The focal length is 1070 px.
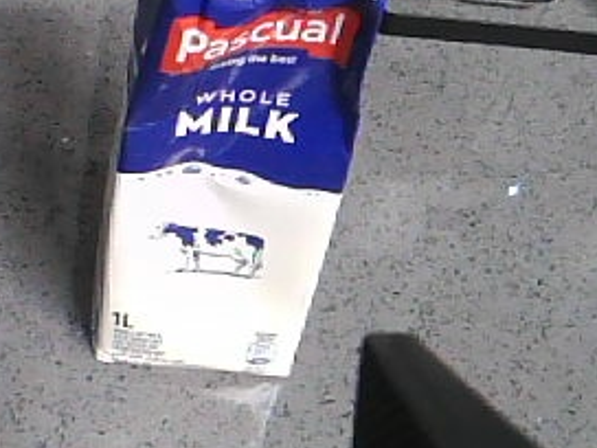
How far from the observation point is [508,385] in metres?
0.435

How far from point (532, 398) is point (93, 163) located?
20.5 cm

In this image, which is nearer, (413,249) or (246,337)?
(246,337)

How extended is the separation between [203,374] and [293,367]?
35mm

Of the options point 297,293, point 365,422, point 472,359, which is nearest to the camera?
point 365,422

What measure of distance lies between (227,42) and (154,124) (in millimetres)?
38

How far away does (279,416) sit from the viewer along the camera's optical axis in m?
0.405

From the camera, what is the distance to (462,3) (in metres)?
0.578

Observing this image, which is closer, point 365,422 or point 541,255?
point 365,422

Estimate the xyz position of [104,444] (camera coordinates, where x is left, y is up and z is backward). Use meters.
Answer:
(0.069, -0.078, -0.384)

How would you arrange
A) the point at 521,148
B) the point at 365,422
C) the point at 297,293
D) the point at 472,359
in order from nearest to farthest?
the point at 365,422 → the point at 297,293 → the point at 472,359 → the point at 521,148

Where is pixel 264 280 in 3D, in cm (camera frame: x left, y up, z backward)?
(1.2, -1.9, -37.0)

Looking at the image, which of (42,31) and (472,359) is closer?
(472,359)

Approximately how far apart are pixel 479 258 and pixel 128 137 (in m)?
0.210

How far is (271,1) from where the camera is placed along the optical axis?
0.920 ft

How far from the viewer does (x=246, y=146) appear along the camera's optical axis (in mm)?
323

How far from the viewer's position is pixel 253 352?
401 mm

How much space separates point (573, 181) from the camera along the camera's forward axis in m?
0.516

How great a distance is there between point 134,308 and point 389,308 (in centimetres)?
11.8

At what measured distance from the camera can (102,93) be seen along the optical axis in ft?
1.627

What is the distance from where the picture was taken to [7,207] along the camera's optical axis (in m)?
0.443

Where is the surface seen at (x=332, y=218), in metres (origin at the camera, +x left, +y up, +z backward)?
(-0.011, 0.002, -0.346)

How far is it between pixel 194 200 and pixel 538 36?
0.299 meters
